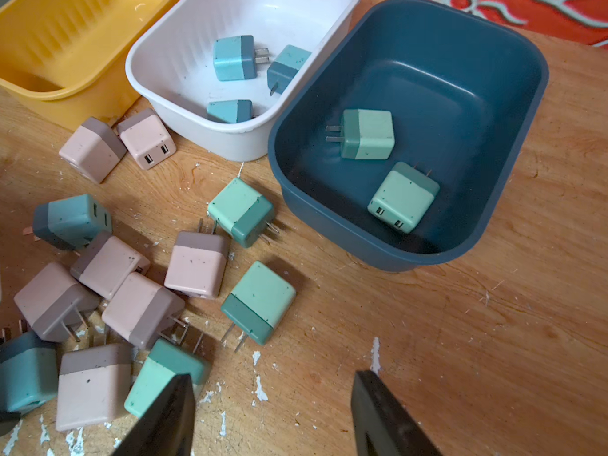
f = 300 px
Along where the gripper points, the separation between its tips and the mint plug at (150, 382) is 0.072 m.
The left-right offset of the mint plug at (150, 382) with respect to the end effector is 0.084 m left.
